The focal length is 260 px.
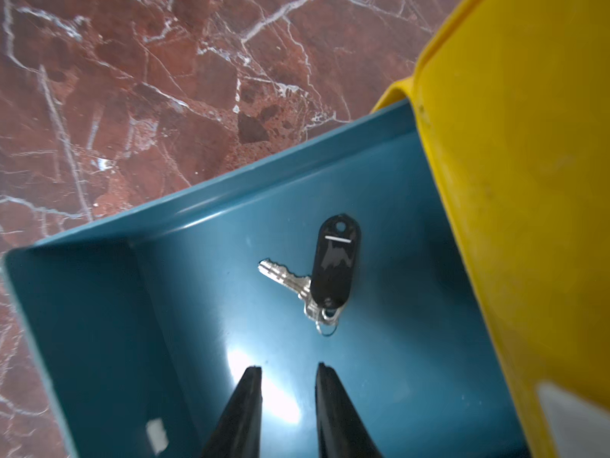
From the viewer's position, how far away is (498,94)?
0.174 ft

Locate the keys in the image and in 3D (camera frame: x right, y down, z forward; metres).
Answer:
[325,273], at (0.011, 0.024, 0.146)

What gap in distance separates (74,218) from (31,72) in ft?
0.393

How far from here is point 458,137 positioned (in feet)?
0.211

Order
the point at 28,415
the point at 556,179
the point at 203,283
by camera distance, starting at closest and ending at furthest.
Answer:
1. the point at 556,179
2. the point at 203,283
3. the point at 28,415

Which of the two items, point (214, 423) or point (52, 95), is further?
point (52, 95)

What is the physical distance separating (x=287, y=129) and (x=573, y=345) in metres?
0.212

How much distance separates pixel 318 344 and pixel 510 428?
0.387ft

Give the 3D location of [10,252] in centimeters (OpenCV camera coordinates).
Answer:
(-10.2, 0.8, 8.2)

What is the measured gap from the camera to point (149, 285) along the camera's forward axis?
0.472 ft

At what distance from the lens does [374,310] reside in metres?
0.150

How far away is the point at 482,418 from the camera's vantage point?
15.4 centimetres

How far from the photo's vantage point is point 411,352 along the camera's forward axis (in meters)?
0.151

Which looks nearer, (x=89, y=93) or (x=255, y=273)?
(x=255, y=273)

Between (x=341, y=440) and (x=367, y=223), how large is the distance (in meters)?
0.104

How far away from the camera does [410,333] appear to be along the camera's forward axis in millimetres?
151

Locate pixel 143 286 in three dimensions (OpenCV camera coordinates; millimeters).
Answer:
(-94, 31, 142)

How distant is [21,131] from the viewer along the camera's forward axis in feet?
0.654

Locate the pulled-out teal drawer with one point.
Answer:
(167, 222)
